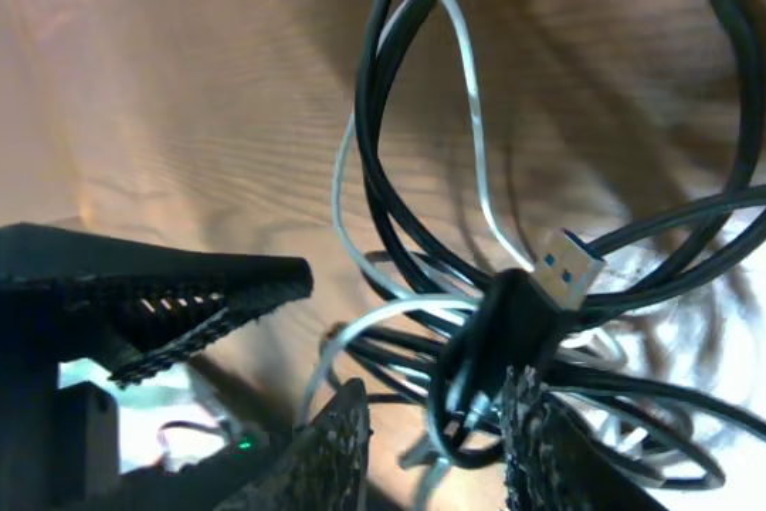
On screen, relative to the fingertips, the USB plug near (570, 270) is higher.
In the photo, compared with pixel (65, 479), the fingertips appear higher.
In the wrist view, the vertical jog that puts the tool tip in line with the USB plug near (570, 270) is 0.03 m up.
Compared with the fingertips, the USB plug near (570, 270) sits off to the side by 0.03 m to the right.
